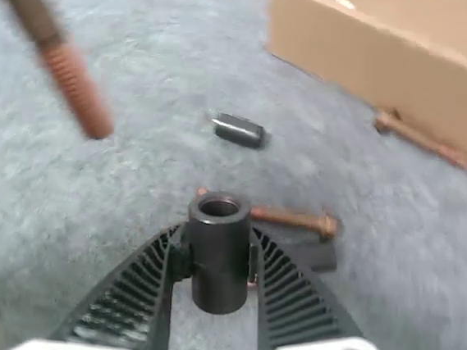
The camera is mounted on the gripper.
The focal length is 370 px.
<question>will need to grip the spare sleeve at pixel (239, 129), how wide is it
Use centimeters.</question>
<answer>1.9 cm.</answer>
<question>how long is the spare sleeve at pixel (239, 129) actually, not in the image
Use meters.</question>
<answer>0.041 m.</answer>
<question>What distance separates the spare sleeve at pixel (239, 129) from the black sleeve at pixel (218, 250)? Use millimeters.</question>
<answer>164 mm.</answer>
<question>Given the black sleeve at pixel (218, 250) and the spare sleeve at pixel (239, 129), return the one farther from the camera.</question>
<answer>The spare sleeve.</answer>
